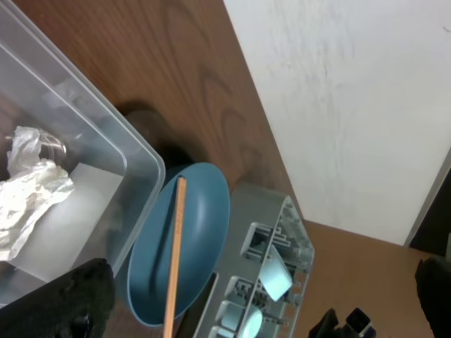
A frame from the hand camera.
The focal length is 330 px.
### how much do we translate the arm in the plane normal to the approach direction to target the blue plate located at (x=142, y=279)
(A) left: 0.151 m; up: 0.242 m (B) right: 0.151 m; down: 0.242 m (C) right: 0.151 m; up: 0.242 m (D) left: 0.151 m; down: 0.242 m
(D)

